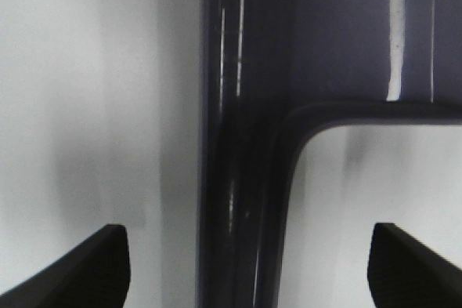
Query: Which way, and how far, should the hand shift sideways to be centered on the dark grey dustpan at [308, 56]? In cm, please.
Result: Right by 2 centimeters.
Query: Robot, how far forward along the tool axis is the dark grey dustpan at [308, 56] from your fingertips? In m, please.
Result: ~0.04 meters.
